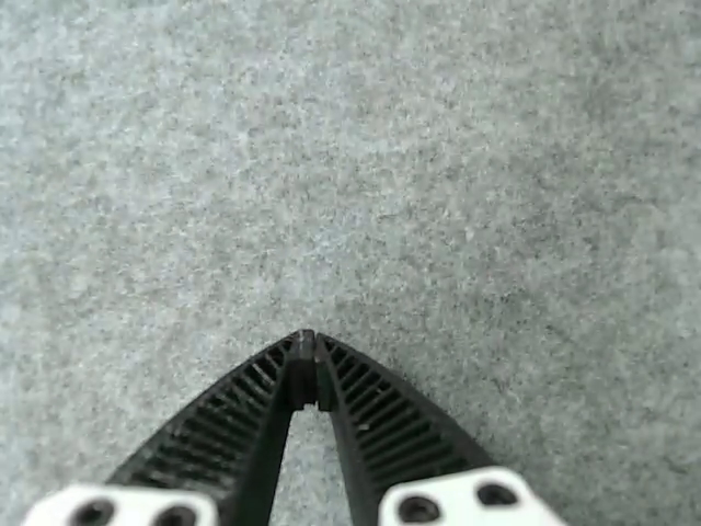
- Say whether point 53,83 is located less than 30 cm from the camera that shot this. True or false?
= True
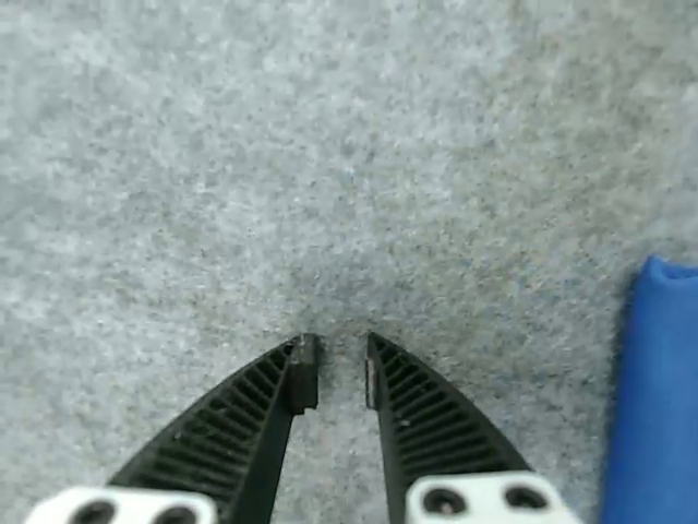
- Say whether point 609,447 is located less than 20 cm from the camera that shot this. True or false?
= True
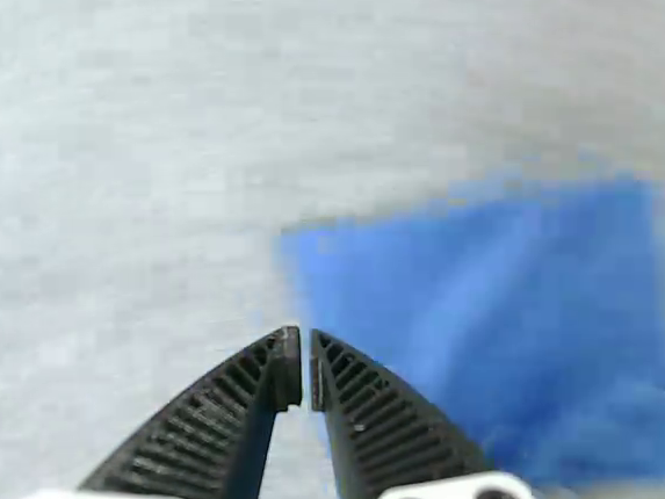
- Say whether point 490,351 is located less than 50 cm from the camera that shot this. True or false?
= True
